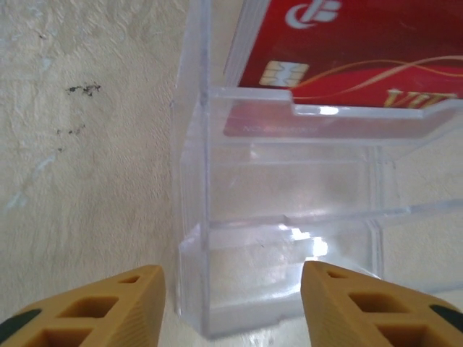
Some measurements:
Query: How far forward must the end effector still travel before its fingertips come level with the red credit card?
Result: The red credit card: 0.7 cm.
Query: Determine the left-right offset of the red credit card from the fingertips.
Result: 3.5 cm to the right.
